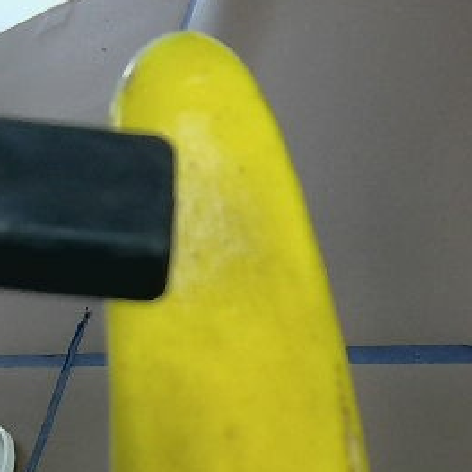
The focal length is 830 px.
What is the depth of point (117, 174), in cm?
10.5
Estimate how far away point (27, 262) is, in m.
0.10
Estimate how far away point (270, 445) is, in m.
0.12
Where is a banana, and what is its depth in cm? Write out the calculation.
Pixel: (239, 467)
Endpoints: (112, 432), (355, 404)
Size in pixels = sqrt((355 - 112)^2 + (432 - 404)^2) = 245 px
Actual size: about 3.8 cm
Distance from the camera = focal length * actual size / size in pixels = 830 * 3.8 / 245 = 12.9 cm
